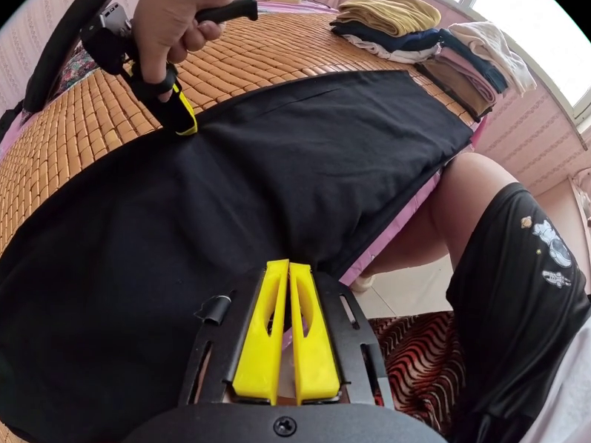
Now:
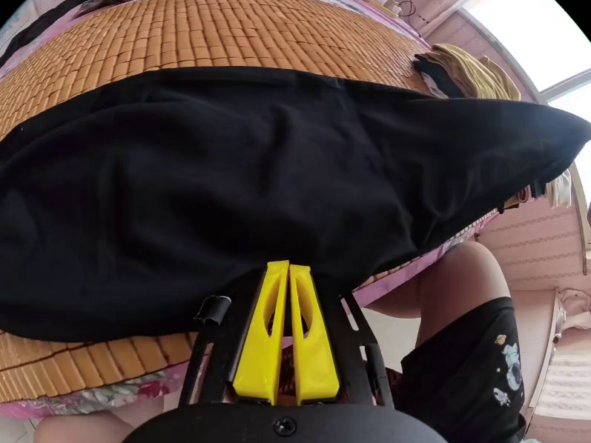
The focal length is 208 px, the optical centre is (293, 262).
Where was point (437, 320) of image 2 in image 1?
[460, 238]
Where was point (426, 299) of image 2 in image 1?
[441, 226]
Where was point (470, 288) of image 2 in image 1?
[476, 191]
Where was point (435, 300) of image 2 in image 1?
[449, 221]
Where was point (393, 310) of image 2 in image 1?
[418, 255]
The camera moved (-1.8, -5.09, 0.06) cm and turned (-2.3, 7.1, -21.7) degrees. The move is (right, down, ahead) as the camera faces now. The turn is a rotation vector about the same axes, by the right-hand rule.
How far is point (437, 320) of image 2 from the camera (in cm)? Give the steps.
Match in image 1: (460, 238)
Lens distortion: too large to triangulate
Depth by eye ≈ 28.1 cm
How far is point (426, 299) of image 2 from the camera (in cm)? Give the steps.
Match in image 1: (441, 226)
Lens distortion: too large to triangulate
Depth by eye ≈ 33.4 cm
